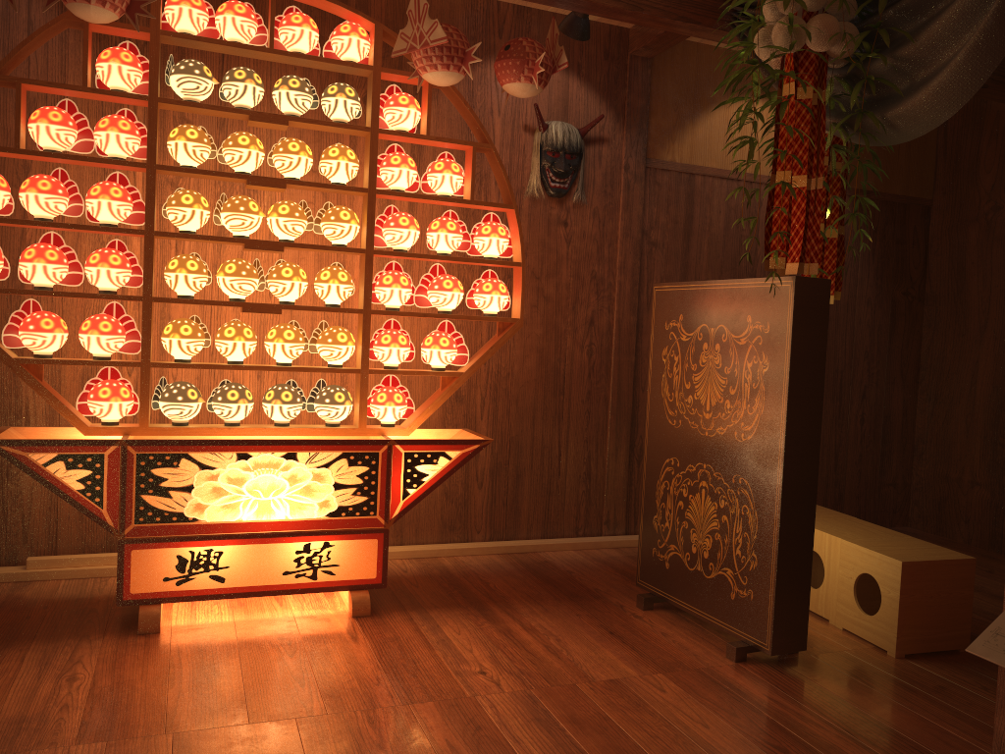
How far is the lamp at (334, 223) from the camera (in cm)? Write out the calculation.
Edge pixels: (318, 210), (355, 237)
Physical size ~ 16.8 cm
Size in the image = sqrt((355 - 318)**2 + (237 - 210)**2) = 46 px
Focal length ~ 870 px
Depth = focal length * physical size / size in the image = 870 * 16.8 / 46 = 317.7 cm
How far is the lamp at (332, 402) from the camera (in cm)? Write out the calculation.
Edge pixels: (311, 388), (347, 416)
Physical size ~ 16.7 cm
Size in the image = sqrt((347 - 311)**2 + (416 - 388)**2) = 46 px
Depth = focal length * physical size / size in the image = 870 * 16.7 / 46 = 315.8 cm
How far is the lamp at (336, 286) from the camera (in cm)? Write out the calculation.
Edge pixels: (321, 269), (345, 300)
Physical size ~ 14.3 cm
Size in the image = sqrt((345 - 321)**2 + (300 - 269)**2) = 39 px
Depth = focal length * physical size / size in the image = 870 * 14.3 / 39 = 319.0 cm
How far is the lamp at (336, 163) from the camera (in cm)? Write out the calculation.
Edge pixels: (339, 142), (339, 183)
Physical size ~ 15.0 cm
Size in the image = 183 - 142 = 41 px
Depth = focal length * physical size / size in the image = 870 * 15.0 / 41 = 318.3 cm
